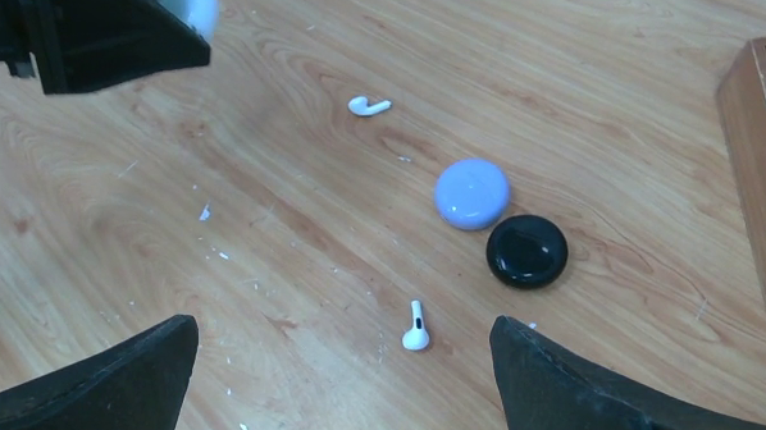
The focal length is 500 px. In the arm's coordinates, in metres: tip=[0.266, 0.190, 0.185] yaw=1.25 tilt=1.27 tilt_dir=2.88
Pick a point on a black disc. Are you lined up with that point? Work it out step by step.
Black disc: pixel (528, 254)
Going straight down, the gripper lands at: (407, 403)
Error right in the image ≈ 0.079 m
Error up in the image ≈ 0.084 m
Image right, in the arm's axes = (cos(yaw), sin(yaw)) = (cos(1.25), sin(1.25)) = (0.315, 0.949)
Image up, in the arm's axes = (-sin(yaw), cos(yaw)) = (-0.949, 0.315)
Move = error right × image right + error up × image up = 0.079 × (0.315, 0.949) + 0.084 × (-0.949, 0.315) = (-0.055, 0.101) m
Target = tip + move = (0.266, 0.190) + (-0.055, 0.101) = (0.211, 0.291) m
Length of the move = √((-0.055)² + 0.101²) = 0.115 m
Lined up (within 0.02 m)? 0.115 ≥ 0.02, so no
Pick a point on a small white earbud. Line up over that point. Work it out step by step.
Small white earbud: pixel (416, 338)
Going straight down, the gripper lands at: (407, 403)
Error right in the image ≈ 0.009 m
Error up in the image ≈ 0.038 m
Image right, in the arm's axes = (cos(yaw), sin(yaw)) = (cos(1.25), sin(1.25)) = (0.315, 0.949)
Image up, in the arm's axes = (-sin(yaw), cos(yaw)) = (-0.949, 0.315)
Move = error right × image right + error up × image up = 0.009 × (0.315, 0.949) + 0.038 × (-0.949, 0.315) = (-0.033, 0.021) m
Target = tip + move = (0.266, 0.190) + (-0.033, 0.021) = (0.233, 0.211) m
Length of the move = √((-0.033)² + 0.021²) = 0.039 m
Lined up to begin with (within 0.02 m)? 0.039 ≥ 0.02, so no
